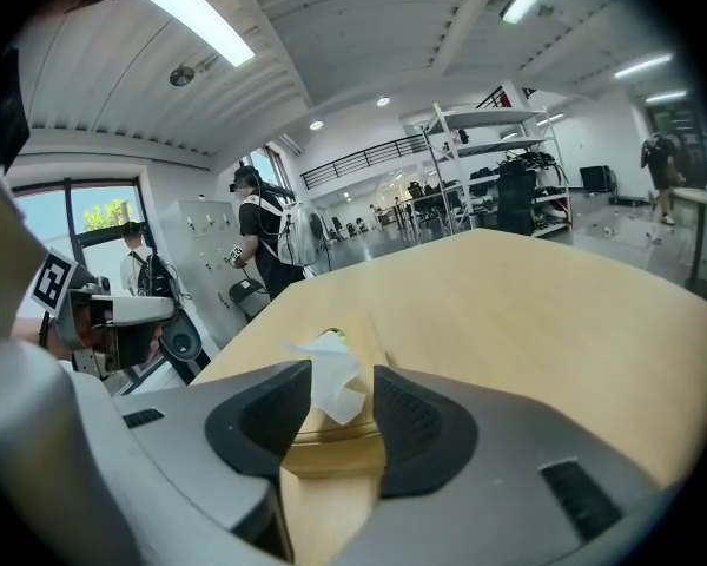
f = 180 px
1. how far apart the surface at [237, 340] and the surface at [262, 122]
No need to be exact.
2.9 m.
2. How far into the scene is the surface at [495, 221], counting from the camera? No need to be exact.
1.7 m.
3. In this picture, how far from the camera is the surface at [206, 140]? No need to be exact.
1.6 m.
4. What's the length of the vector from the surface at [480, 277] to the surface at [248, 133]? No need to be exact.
3.2 m.
